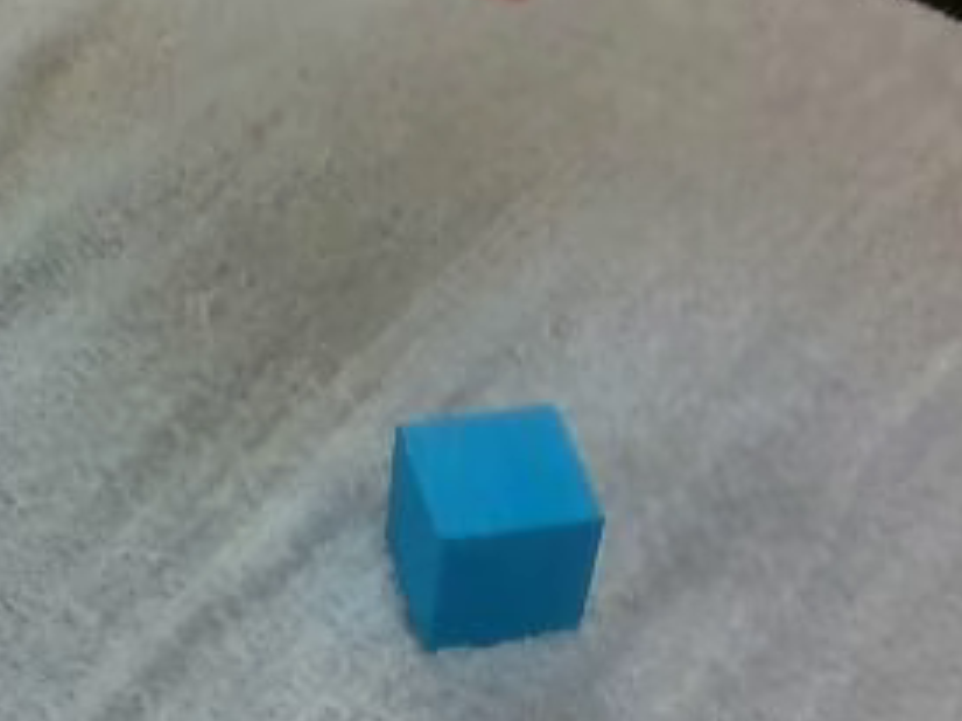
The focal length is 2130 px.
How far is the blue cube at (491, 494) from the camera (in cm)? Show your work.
True size ≈ 5.4 cm
Edges: (483, 414), (508, 640)
Size in pixels = sqrt((508 - 483)^2 + (640 - 414)^2) = 227 px
Distance = focal length * true size / size in pixels = 2130 * 5.4 / 227 = 50.7 cm
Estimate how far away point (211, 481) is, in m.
0.536
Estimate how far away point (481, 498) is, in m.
0.488
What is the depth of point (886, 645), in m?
0.515
